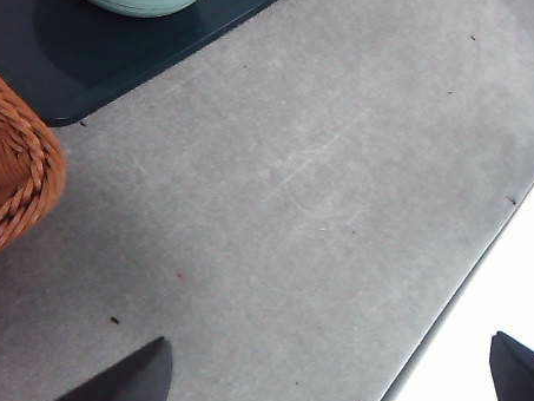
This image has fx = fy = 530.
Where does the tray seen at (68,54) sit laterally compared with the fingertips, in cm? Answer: left by 16.7
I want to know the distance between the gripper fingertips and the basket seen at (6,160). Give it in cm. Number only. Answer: 22.3
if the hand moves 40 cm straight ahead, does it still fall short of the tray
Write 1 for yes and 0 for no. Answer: 0
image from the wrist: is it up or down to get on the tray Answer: up
